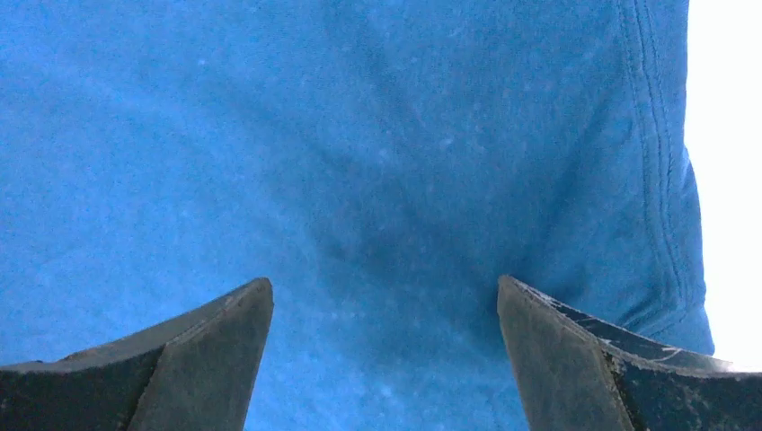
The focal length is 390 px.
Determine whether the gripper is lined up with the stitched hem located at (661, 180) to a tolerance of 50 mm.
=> No.
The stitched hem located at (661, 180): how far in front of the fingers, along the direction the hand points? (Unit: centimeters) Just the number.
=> 1.3
